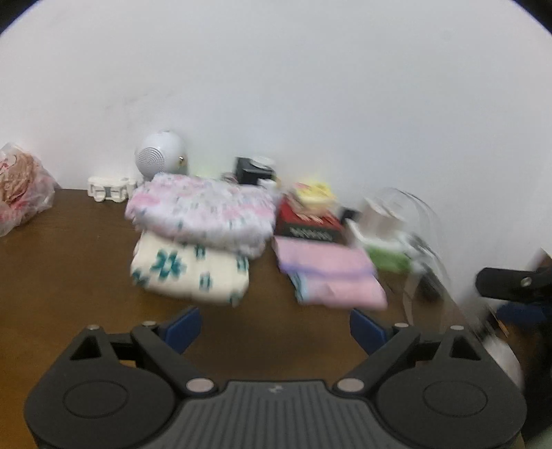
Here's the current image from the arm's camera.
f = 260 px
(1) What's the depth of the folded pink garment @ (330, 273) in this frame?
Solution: The depth is 35.1 centimeters.
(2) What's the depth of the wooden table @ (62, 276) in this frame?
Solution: The depth is 24.9 centimeters.
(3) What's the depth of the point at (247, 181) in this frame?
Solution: The depth is 41.2 centimeters.
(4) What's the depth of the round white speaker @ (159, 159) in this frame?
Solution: The depth is 34.2 centimeters.
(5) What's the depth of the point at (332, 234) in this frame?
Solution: The depth is 44.7 centimeters.
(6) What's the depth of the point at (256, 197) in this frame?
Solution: The depth is 30.4 centimeters.
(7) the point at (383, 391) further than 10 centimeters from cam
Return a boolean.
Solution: false
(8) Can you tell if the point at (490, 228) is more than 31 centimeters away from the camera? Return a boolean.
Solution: true
